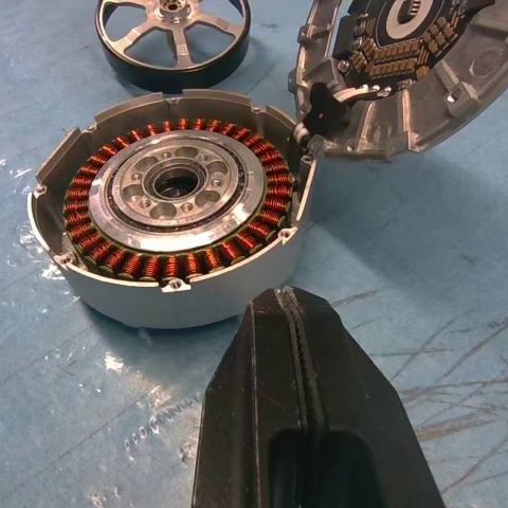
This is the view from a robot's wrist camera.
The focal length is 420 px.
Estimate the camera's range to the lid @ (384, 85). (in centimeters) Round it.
It's 13 cm away.
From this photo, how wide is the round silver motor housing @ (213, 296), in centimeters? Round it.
Around 9 cm, I'd say.
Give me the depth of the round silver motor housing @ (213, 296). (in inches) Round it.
Roughly 5 in.
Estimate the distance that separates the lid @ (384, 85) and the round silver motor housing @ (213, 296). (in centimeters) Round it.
About 8 cm, straight-line.
